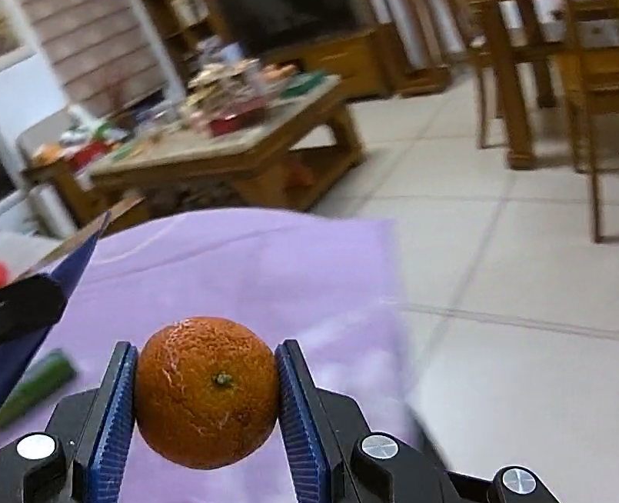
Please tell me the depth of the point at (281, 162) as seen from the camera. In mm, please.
1980 mm
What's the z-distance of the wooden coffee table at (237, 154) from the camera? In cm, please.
188.3 cm
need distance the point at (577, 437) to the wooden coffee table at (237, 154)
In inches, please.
61.5 in
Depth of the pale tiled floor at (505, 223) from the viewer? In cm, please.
165.0 cm
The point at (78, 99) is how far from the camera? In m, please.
3.712 m
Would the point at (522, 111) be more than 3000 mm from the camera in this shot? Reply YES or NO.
NO
